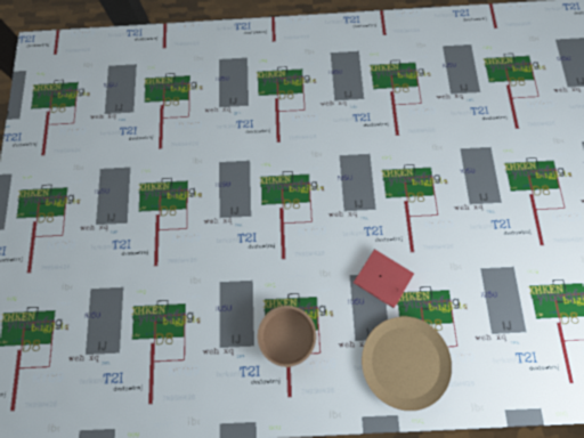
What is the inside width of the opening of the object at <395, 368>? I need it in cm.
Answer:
16
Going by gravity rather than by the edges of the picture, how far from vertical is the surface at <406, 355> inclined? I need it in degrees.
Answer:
90
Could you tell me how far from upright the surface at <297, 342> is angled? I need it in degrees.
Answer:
90
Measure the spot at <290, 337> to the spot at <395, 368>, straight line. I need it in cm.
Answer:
20
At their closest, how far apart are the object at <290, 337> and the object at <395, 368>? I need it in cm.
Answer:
9
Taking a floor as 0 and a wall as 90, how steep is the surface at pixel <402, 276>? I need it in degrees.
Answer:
0
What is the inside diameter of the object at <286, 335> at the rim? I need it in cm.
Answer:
10
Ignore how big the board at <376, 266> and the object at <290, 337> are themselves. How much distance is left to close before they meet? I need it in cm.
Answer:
11
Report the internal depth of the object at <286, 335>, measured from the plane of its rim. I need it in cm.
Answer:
3
